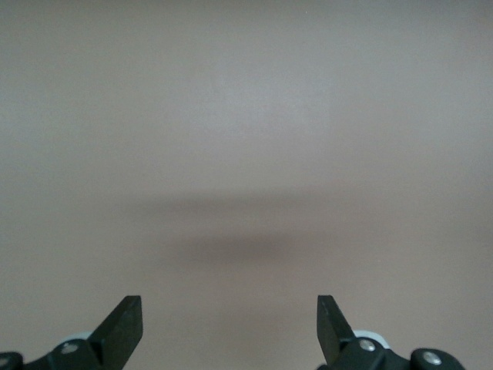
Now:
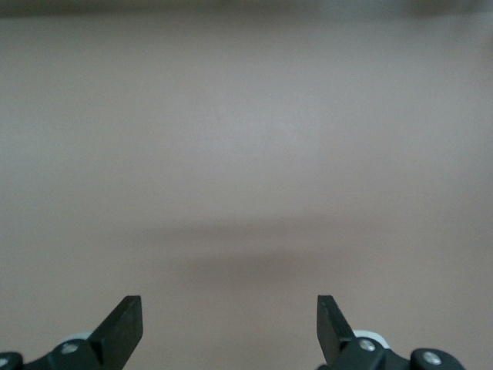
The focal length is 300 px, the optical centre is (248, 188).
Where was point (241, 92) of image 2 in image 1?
[242, 61]
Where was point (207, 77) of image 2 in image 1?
[203, 43]
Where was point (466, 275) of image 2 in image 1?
[479, 267]
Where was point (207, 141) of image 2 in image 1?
[203, 118]
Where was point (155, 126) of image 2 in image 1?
[144, 100]
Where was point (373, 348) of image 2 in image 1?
on the gripper
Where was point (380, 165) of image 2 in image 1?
[394, 148]
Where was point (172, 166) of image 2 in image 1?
[163, 146]
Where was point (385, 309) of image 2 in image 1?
[391, 302]
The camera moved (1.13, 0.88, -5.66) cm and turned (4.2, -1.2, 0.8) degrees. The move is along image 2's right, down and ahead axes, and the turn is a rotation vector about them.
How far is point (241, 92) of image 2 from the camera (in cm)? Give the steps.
Same point in image 1: (242, 61)
Lens distortion: small
With the camera's turn undone = (242, 61) rotated by (-4.2, 1.2, -0.8) degrees = (247, 86)
Shift in x = 247 - 241 = 6 px, too small to triangulate
Estimated depth: about 56.0 cm
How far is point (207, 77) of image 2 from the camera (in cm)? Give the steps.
Same point in image 1: (203, 43)
Lens distortion: small
With the camera's turn undone = (203, 43) rotated by (-4.2, 1.2, -0.8) degrees = (209, 70)
Shift in y = 70 - 77 = -7 px, too small to triangulate
Estimated depth: about 55.8 cm
